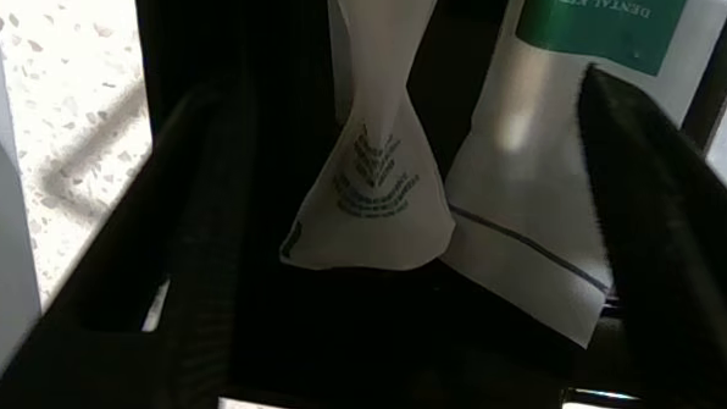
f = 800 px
(1) Depth to the spot at pixel column 659, row 275, please. I need it in cm.
Solution: The spot at pixel column 659, row 275 has a depth from the camera of 10.1 centimeters.
(2) Find the depth of the spot at pixel column 532, row 5. I need it in cm.
Solution: From the viewpoint of this photo, the spot at pixel column 532, row 5 is 14.6 centimeters away.
(3) how far apart the spot at pixel column 422, row 59 and the spot at pixel column 532, row 5
I need it in cm.
Solution: The spot at pixel column 422, row 59 and the spot at pixel column 532, row 5 are 2.9 centimeters apart.
(4) is the small crinkly packet seen at column 373, row 90 further away than 20 centimeters from cam
Solution: no
(5) What's the distance from my viewpoint to the spot at pixel column 83, row 89? I need it in cm.
Solution: Seen from the camera, the spot at pixel column 83, row 89 lies at a depth of 20.3 centimeters.
